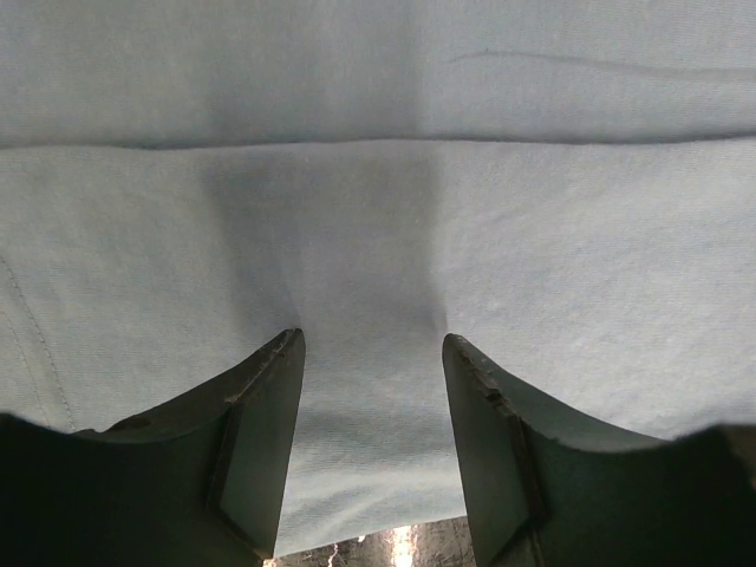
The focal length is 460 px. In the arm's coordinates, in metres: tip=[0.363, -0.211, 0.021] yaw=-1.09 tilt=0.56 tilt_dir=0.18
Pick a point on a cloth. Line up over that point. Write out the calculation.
Cloth: at (594, 266)
Going straight down, the gripper lands at: (370, 338)
Error right in the image ≈ 0.078 m
Error up in the image ≈ 0.024 m
Image right, in the arm's axes = (cos(yaw), sin(yaw)) = (cos(-1.09), sin(-1.09)) = (0.462, -0.887)
Image up, in the arm's axes = (-sin(yaw), cos(yaw)) = (0.887, 0.462)
Move = error right × image right + error up × image up = 0.078 × (0.462, -0.887) + 0.024 × (0.887, 0.462) = (0.057, -0.058) m
New position = tip + move = (0.363, -0.211) + (0.057, -0.058) = (0.420, -0.269) m
Length of the move = √(0.057² + (-0.058)²) = 0.081 m
Lined up before the move (within 0.02 m)? 0.081 ≥ 0.02, so no
